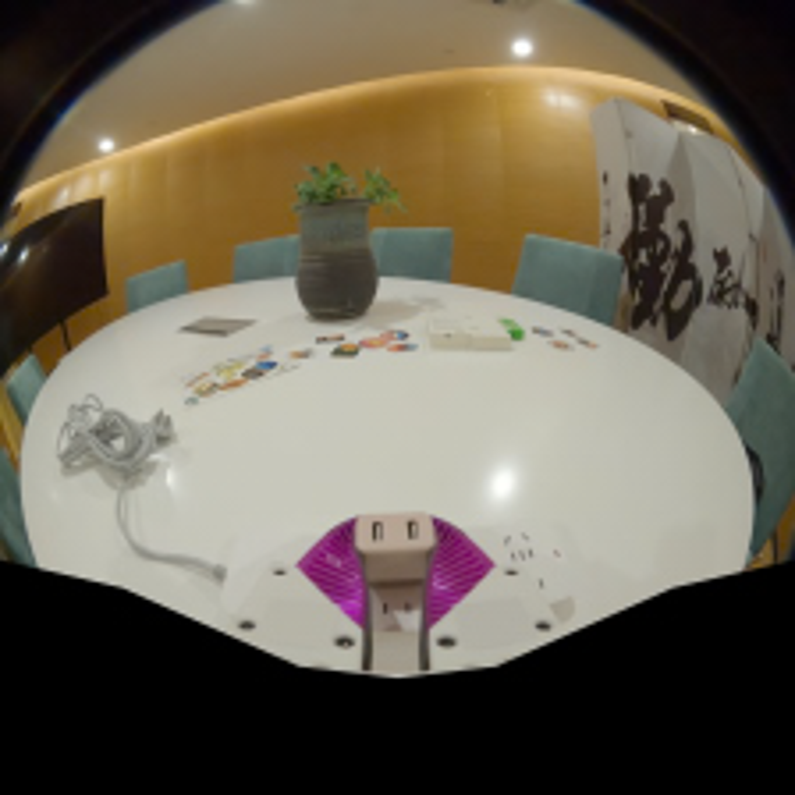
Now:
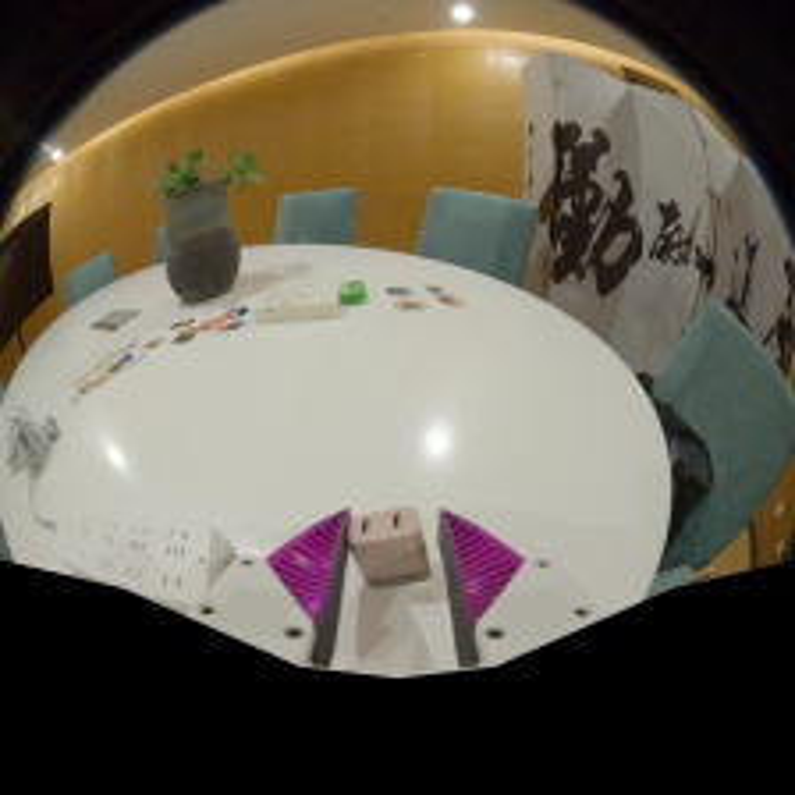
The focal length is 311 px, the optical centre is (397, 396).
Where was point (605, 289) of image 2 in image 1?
[673, 333]
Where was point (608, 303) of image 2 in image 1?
[675, 346]
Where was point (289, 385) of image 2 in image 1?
[508, 405]
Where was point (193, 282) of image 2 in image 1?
[334, 298]
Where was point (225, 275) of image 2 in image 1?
[367, 296]
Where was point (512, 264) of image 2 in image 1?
[603, 312]
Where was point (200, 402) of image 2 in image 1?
[420, 416]
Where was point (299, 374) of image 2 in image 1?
[512, 397]
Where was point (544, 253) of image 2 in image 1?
[624, 301]
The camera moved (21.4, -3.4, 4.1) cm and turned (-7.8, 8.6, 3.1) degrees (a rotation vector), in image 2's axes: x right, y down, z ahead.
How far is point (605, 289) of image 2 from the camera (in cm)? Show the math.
Match in image 1: (673, 333)
Lens distortion: too large to triangulate
Depth by eye ≈ 111.4 cm
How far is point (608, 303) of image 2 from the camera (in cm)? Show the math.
Match in image 1: (675, 346)
Lens distortion: too large to triangulate
Depth by eye ≈ 115.5 cm
